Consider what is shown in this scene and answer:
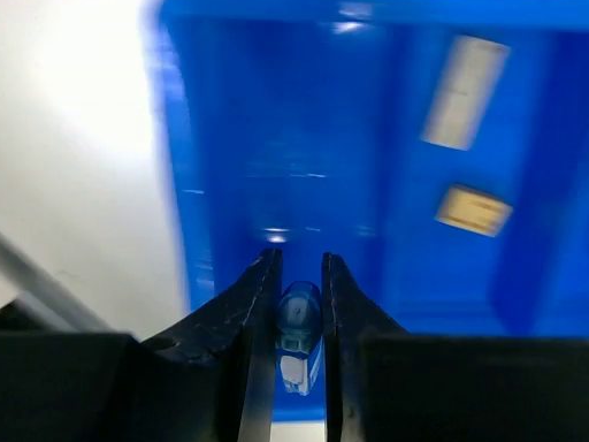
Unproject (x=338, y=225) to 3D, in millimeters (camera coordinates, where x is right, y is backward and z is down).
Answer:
(26, -264, 2)

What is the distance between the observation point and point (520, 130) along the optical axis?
0.773 feet

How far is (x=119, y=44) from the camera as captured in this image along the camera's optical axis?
22.1 cm

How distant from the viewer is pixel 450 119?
0.741ft

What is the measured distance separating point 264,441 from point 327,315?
0.033 metres

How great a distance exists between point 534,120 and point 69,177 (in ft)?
0.836

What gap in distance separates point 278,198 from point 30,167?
136 millimetres

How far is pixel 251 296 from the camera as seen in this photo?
103 millimetres

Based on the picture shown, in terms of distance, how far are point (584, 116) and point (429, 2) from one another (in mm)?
148

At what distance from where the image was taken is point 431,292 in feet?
0.950

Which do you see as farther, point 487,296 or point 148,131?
point 487,296

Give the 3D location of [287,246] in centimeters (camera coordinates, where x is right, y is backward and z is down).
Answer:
(-0.4, -27.2, 1.5)

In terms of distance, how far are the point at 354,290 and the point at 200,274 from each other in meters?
0.097

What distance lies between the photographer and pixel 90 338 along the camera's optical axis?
36mm

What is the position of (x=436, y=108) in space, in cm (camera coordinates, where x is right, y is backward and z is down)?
(7.3, -22.5, -5.7)

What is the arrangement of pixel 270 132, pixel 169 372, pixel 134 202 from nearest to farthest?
1. pixel 169 372
2. pixel 270 132
3. pixel 134 202

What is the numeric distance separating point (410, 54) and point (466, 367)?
0.211 m

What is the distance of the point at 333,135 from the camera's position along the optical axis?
23.7 cm

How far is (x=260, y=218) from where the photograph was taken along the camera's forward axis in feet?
0.861

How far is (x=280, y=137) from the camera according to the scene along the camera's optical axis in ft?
0.782

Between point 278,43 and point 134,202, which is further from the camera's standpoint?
point 134,202

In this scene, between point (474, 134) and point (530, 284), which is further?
point (530, 284)

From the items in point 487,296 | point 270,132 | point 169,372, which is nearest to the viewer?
point 169,372
